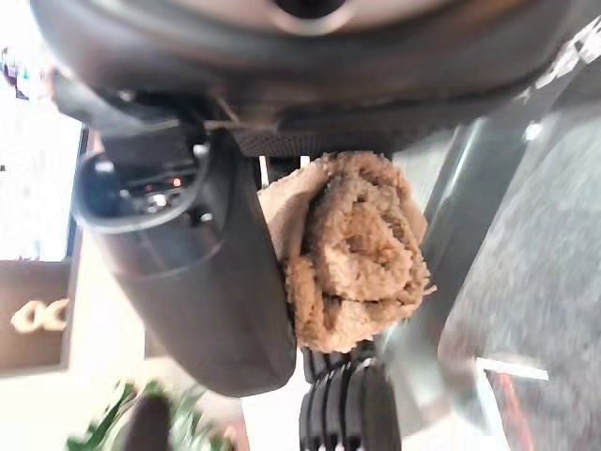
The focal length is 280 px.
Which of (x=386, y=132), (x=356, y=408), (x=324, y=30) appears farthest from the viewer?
(x=356, y=408)

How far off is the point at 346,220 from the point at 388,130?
0.098ft

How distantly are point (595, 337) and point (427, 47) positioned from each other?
625 millimetres

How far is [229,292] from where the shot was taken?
6.8cm

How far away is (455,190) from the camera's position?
295 millimetres

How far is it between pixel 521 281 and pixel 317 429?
0.56 m

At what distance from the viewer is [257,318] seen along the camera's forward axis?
78mm

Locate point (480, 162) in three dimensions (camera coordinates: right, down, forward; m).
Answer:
(0.176, -0.071, 0.276)

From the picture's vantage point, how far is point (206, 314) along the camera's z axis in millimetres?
69

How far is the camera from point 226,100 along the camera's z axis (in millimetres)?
55

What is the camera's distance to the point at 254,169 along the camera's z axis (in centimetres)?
10.7

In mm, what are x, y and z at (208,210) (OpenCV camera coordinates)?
(-18, -5, 55)

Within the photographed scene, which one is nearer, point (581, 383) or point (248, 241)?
point (248, 241)

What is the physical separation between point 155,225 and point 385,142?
0.190 ft

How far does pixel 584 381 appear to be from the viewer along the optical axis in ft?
1.46

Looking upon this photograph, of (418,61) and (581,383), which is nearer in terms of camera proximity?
(418,61)

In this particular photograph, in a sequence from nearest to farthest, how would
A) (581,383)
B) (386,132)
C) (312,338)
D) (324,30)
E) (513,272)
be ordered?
(324,30) → (386,132) → (312,338) → (581,383) → (513,272)

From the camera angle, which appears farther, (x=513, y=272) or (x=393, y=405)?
(x=513, y=272)

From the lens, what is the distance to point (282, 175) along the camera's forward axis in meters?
0.11

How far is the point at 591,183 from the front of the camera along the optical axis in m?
0.46

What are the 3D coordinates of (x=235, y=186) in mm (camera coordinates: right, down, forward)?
(-14, -11, 62)

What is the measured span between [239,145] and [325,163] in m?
0.03

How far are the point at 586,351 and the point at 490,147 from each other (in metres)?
0.43
